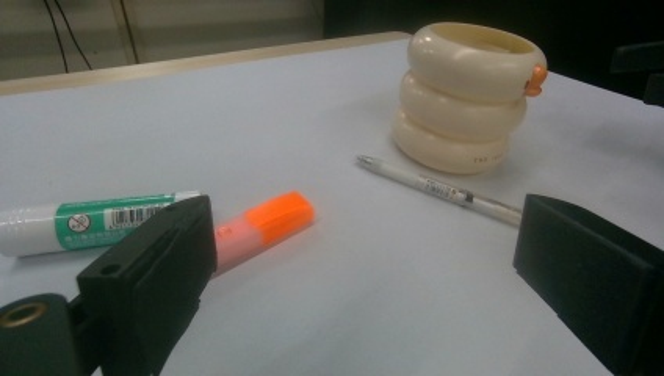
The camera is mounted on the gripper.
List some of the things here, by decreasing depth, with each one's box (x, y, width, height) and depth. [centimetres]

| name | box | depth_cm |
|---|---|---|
| cream ceramic cup | [392, 111, 117, 63] | 27.0 |
| white pen | [357, 155, 164, 72] | 25.8 |
| cream ceramic cup | [399, 72, 127, 69] | 25.3 |
| cream ceramic cup | [407, 22, 140, 81] | 22.6 |
| orange highlighter | [215, 191, 100, 85] | 19.7 |
| green white glue stick | [0, 191, 200, 66] | 17.3 |

